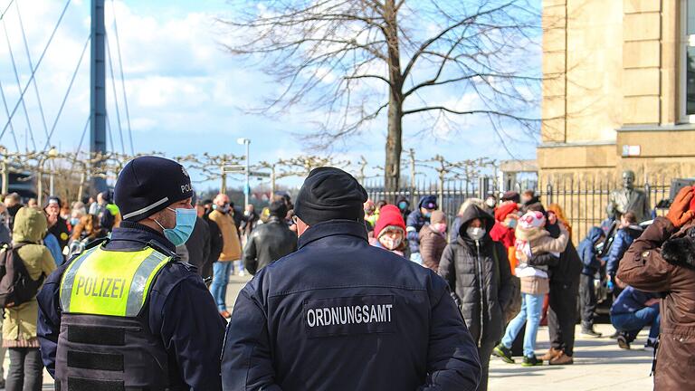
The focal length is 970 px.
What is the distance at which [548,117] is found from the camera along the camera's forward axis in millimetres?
21641

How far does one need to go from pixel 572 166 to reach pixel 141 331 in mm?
18561

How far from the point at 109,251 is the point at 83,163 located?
1350 inches

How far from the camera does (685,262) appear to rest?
577 centimetres

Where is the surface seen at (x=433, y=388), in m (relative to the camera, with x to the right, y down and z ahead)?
(0.29, 0.64, 3.22)

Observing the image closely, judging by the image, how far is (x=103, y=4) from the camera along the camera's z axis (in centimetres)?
5103

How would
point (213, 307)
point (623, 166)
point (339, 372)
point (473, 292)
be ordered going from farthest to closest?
point (623, 166)
point (473, 292)
point (213, 307)
point (339, 372)

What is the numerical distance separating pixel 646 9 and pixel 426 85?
193 inches

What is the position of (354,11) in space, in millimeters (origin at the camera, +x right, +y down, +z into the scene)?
(144, -3911, 20641)

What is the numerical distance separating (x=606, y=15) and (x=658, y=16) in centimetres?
146

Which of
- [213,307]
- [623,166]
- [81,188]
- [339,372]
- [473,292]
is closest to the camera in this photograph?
[339,372]

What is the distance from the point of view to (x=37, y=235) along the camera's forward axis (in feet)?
25.7

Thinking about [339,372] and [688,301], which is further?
[688,301]

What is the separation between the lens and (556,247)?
1109cm

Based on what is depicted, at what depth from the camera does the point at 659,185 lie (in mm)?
19531

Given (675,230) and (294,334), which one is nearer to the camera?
(294,334)

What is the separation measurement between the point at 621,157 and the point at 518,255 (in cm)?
986

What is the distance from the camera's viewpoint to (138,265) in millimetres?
3770

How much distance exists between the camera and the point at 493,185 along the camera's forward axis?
19562 millimetres

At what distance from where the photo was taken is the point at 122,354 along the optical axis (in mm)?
3689

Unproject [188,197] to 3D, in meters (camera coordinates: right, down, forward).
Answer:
(-0.68, 0.01, 4.14)

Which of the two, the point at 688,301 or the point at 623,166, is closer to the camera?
the point at 688,301

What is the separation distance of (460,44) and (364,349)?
730 inches
